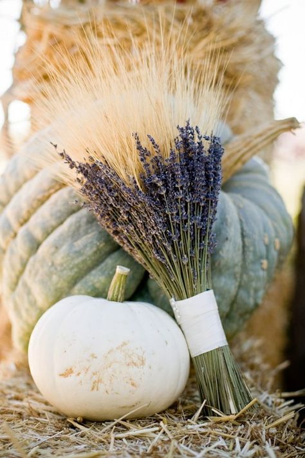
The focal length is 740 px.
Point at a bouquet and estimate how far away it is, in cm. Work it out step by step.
Pixel: (156, 184)
Edge pixels: (112, 50), (228, 411)
Size in pixels = √((228 - 112)² + (411 - 50)²) = 379 px
Actual size ≈ 43.8 cm
Distance from the camera = focal length · actual size / size in pixels = 740 · 43.8 / 379 = 85.5 cm
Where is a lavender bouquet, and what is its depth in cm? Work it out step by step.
Pixel: (174, 243)
Edge pixels: (135, 134), (233, 413)
Size in pixels = √((233 - 135)² + (413 - 134)²) = 296 px
Actual size ≈ 33.7 cm
Distance from the camera = focal length · actual size / size in pixels = 740 · 33.7 / 296 = 84.3 cm
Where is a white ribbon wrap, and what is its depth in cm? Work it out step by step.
Pixel: (200, 322)
Edge pixels: (191, 297), (210, 350)
Size in pixels = √((210 - 191)² + (350 - 297)²) = 56 px
Actual size ≈ 6.4 cm
Distance from the camera = focal length · actual size / size in pixels = 740 · 6.4 / 56 = 84.6 cm
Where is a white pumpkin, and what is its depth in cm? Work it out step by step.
Pixel: (108, 357)
Edge pixels: (28, 350), (188, 366)
Size in pixels = √((188 - 28)² + (366 - 350)²) = 161 px
Actual size ≈ 17.6 cm
Distance from the camera = focal length · actual size / size in pixels = 740 · 17.6 / 161 = 80.9 cm
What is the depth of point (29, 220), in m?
1.015
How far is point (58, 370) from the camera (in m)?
0.807
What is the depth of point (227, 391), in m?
0.827
